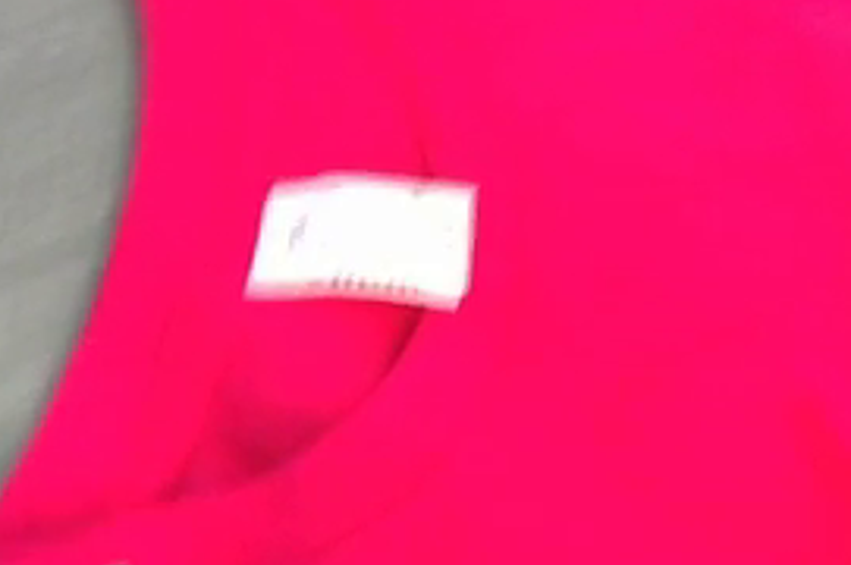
Scanning this image right to left, as in Arabic, would you reach the red cloth at [840, 302] before or after the centre?
Answer:
Before.
A person stands in front of the camera, facing it. Which of their hands, left or right, is nearer to the red cloth at [840, 302]?
Answer:
Left.
